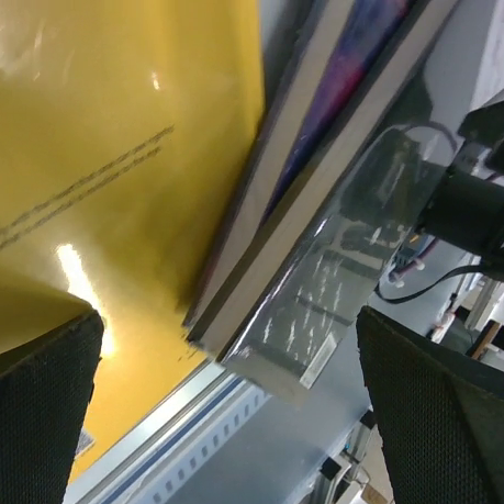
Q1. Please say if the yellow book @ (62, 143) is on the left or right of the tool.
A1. Left.

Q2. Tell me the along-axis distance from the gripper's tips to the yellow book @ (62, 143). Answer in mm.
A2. 15 mm.

